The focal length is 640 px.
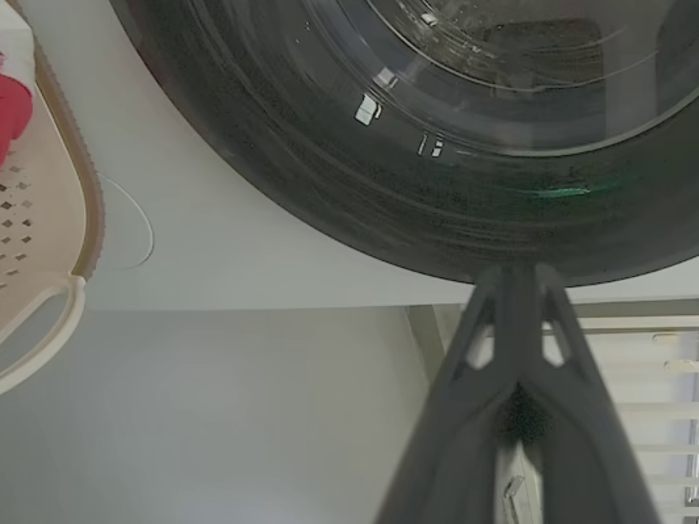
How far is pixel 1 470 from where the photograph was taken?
2.114 ft

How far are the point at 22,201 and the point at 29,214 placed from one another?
0.034 ft

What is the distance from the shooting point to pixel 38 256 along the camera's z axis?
534 millimetres

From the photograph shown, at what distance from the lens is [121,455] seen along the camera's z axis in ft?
2.613

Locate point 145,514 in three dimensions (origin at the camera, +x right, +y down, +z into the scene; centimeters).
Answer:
(-22.9, 29.4, 84.2)

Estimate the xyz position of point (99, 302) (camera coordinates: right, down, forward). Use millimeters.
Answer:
(-215, 35, 643)

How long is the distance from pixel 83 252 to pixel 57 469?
0.285m

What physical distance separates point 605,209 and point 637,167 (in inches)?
1.55

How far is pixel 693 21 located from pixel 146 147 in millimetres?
408

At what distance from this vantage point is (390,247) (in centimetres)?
47.6

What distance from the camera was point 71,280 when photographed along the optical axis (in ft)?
1.712

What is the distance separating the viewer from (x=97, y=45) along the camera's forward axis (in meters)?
0.492

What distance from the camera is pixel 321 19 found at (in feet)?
1.458

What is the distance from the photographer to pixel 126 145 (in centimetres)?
53.4

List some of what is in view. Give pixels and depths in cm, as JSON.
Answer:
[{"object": "cream basket", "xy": [16, 296], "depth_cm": 51.7}]
